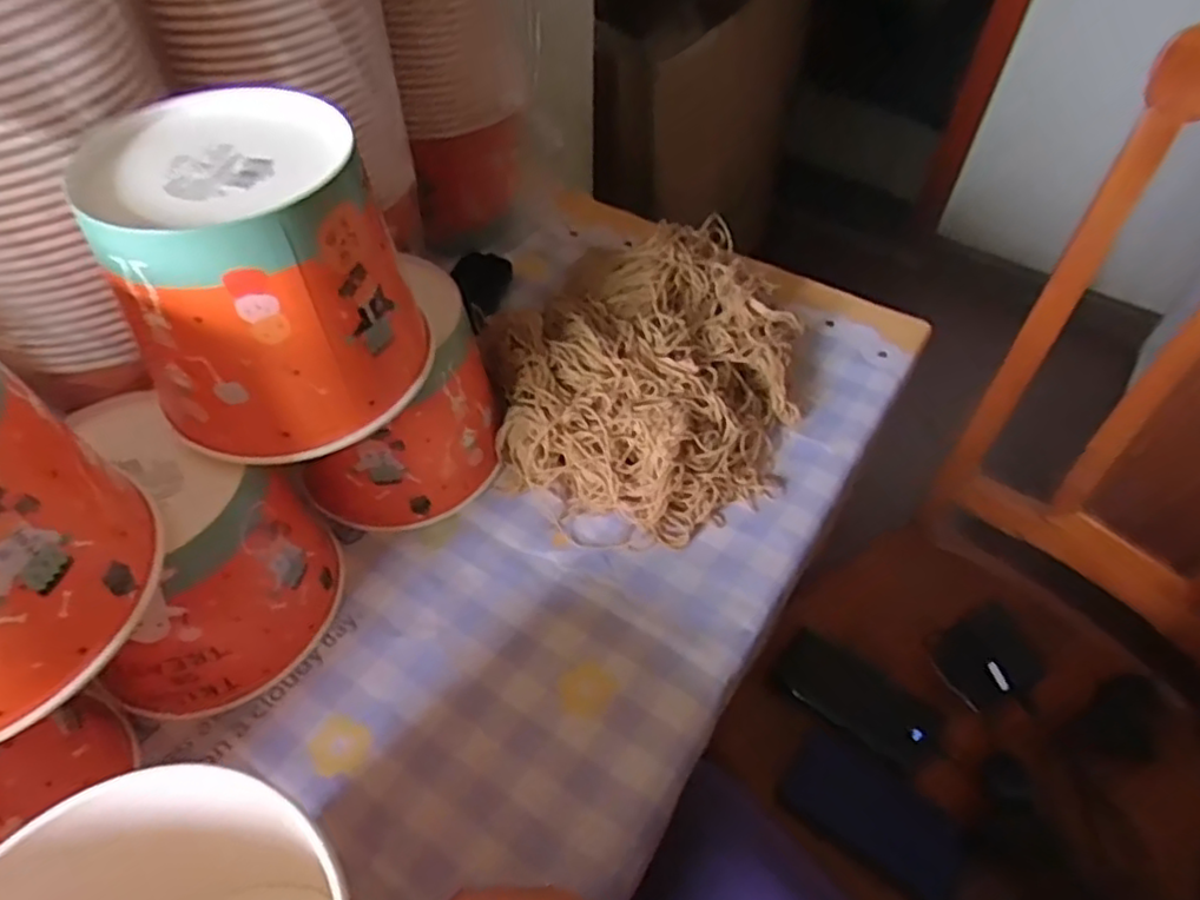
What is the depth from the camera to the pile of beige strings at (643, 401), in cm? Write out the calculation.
Opposite edges: (669, 223), (669, 547)
Physical size across the view ≈ 25.8 cm
Size in the image = 547 − 223 = 324 px
Focal length ≈ 750 px
Depth = focal length × physical size ÷ size in the image = 750 × 25.8 ÷ 324 = 59.7 cm
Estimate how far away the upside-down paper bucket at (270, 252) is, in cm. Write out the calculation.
Opposite edges: (184, 93), (324, 454)
Physical size across the view ≈ 20.7 cm
Size in the image = √((324 − 184)² + (454 − 93)²) = 387 px
Depth = focal length × physical size ÷ size in the image = 750 × 20.7 ÷ 387 = 40.1 cm
